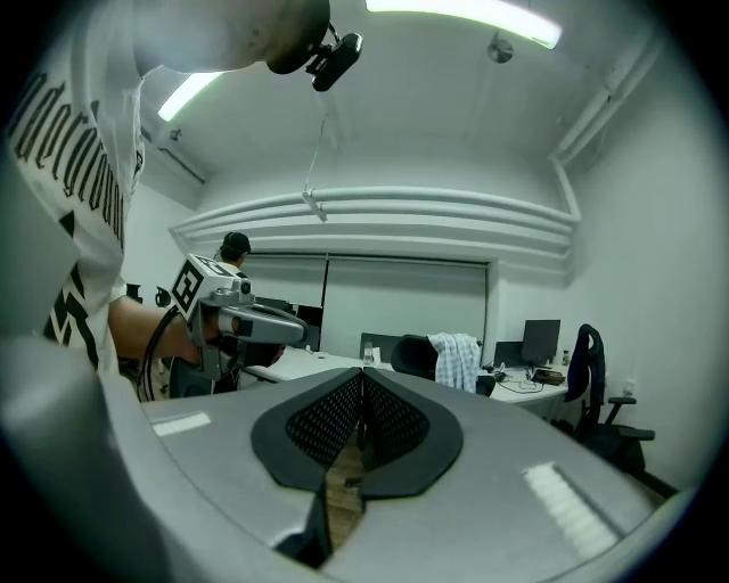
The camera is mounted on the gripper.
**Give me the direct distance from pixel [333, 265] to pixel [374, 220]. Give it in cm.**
67 cm.

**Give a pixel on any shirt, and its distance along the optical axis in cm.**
[459, 361], 44 cm

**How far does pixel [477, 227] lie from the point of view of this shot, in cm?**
136 cm.

